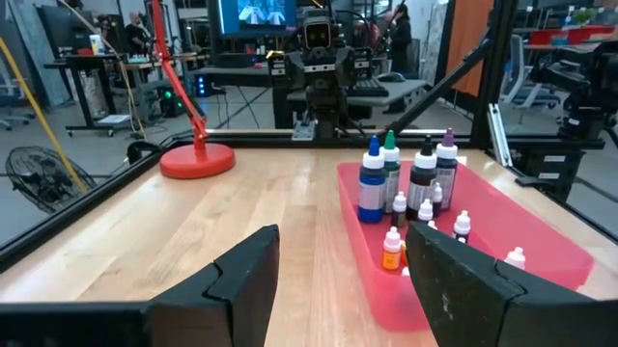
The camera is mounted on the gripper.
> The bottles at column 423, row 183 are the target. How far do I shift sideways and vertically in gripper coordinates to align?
right by 13.9 centimetres, down by 9.6 centimetres
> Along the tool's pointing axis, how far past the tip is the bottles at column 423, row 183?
29.6 centimetres
